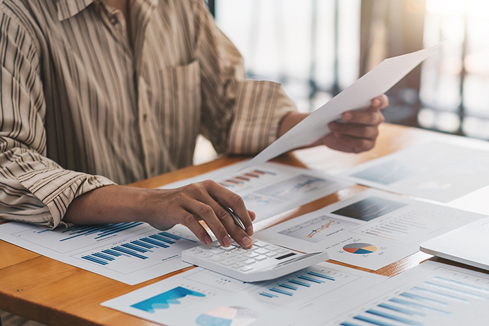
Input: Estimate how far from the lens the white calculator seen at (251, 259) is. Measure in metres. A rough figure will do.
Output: 1.04
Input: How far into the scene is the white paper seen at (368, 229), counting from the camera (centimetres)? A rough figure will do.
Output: 117
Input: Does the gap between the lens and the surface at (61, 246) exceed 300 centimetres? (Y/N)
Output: N
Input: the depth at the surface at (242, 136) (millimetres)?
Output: 1559
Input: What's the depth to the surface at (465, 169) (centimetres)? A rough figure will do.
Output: 143
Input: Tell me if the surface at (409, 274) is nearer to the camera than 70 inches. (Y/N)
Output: Y
